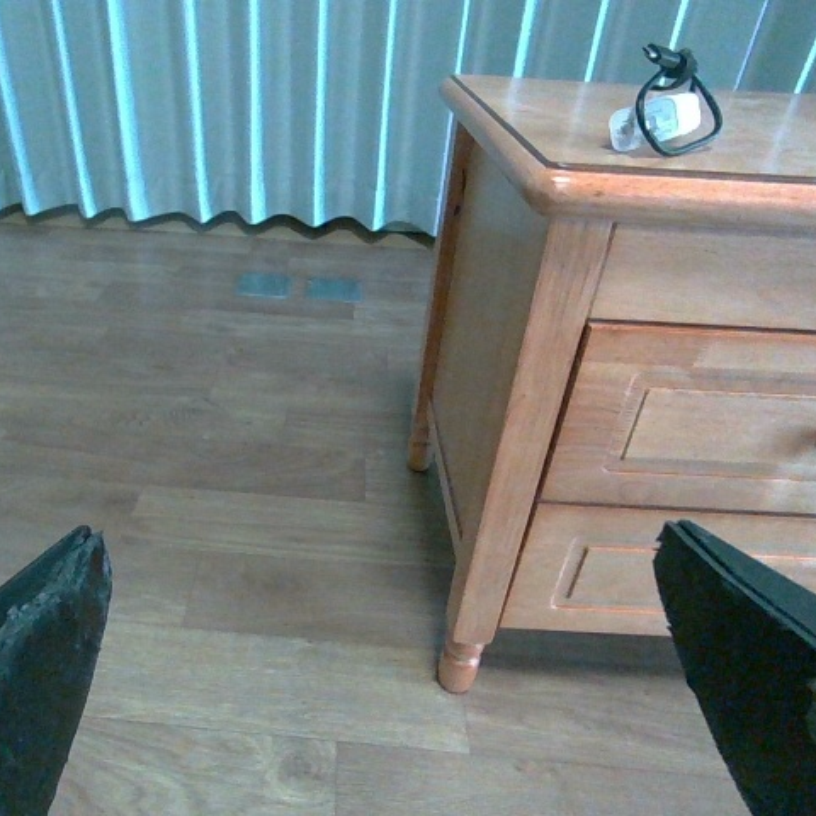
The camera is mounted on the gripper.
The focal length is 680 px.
### How far from the tips of my gripper is the charger at [663, 116]? Report lengths in mm.
About 396 millimeters.

